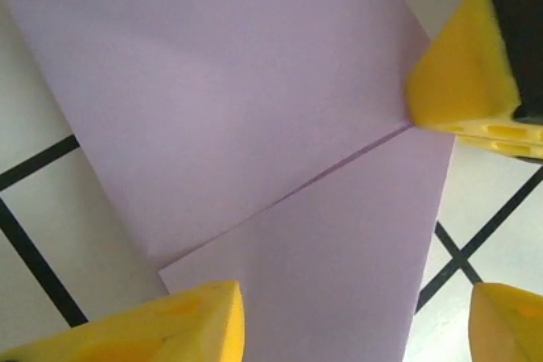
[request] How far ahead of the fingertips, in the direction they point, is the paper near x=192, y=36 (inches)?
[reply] 3.5 in
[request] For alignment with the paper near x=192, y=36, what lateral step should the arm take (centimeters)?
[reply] left by 5.1 cm
